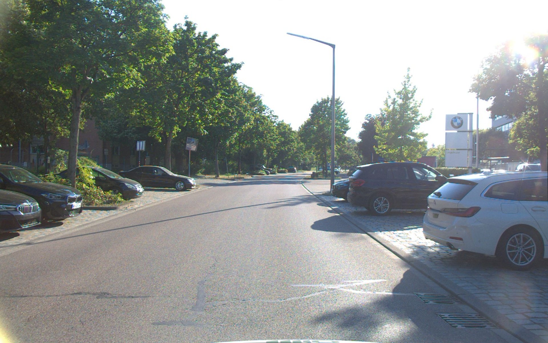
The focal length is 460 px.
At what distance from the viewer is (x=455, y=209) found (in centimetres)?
737

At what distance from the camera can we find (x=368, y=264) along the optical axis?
751cm

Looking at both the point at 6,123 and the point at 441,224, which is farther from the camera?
the point at 6,123

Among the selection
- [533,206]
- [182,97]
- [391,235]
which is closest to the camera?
[533,206]

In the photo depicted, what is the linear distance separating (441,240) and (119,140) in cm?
5472

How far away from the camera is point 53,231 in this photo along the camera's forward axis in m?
11.6

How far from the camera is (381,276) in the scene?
672 cm

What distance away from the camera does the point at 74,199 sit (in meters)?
12.8

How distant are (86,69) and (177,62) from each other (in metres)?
12.3

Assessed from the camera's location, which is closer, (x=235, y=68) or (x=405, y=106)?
(x=235, y=68)

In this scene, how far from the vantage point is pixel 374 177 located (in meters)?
15.2

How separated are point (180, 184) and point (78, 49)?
15.6 metres

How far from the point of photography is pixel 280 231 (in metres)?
11.0

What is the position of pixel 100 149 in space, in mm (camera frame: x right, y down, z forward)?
(-25550, -2599, 66038)

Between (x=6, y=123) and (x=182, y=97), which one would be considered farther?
(x=182, y=97)

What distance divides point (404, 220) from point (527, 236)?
20.0 feet

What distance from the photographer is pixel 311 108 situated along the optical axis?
64069 mm

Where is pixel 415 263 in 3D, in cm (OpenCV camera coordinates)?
(227, 150, 761)

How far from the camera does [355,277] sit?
6.61m

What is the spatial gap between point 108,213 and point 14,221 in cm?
585

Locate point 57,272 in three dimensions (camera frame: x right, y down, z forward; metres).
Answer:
(-3.37, 1.51, 7.03)

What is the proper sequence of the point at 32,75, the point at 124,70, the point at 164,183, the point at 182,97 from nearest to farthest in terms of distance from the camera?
the point at 32,75
the point at 124,70
the point at 164,183
the point at 182,97

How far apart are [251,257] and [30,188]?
6908 millimetres
